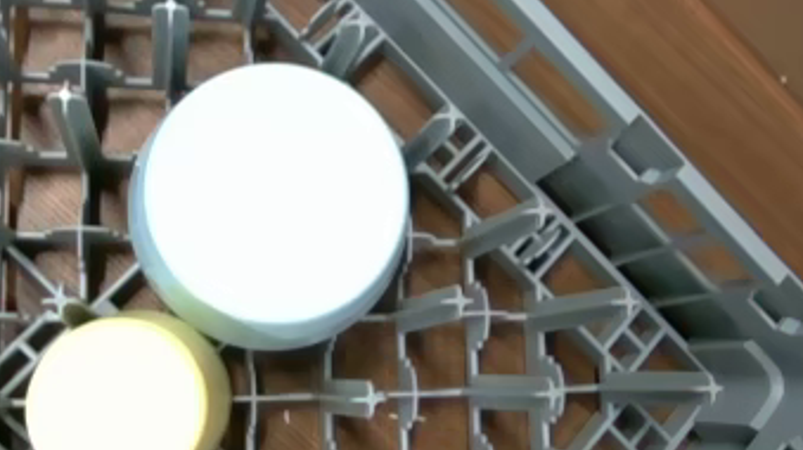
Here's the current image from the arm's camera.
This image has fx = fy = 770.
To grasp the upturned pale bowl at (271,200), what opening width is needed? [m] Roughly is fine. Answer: Approx. 0.11 m.
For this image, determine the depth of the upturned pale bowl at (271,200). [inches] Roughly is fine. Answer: Approx. 11 in.
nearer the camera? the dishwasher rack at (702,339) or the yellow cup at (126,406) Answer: The yellow cup.
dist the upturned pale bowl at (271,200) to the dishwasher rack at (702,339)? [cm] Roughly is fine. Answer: Approx. 25 cm.
